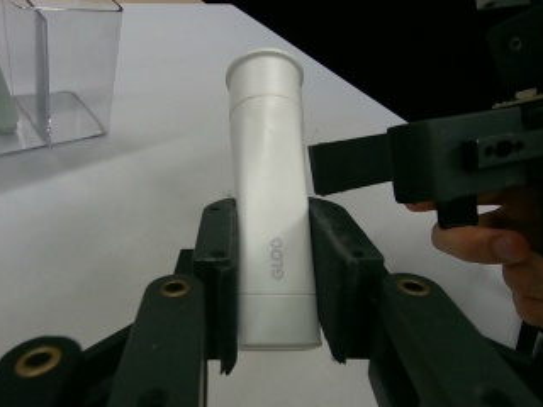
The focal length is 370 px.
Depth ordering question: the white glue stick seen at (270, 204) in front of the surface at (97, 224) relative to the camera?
Yes
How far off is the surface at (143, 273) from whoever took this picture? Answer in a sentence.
The photo places the surface at (143, 273) at a depth of 18.6 centimeters.
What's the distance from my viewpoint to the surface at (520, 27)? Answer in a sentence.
The depth of the surface at (520, 27) is 18.3 centimeters.
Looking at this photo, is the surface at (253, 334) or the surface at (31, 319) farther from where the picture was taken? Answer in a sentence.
Comparing the surface at (253, 334) with the surface at (31, 319), the object at greater depth is the surface at (31, 319).
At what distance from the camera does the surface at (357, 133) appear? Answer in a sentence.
The depth of the surface at (357, 133) is 39.4 centimeters.
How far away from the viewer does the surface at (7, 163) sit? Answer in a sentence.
The estimated depth of the surface at (7, 163) from the camera is 20.1 centimeters.
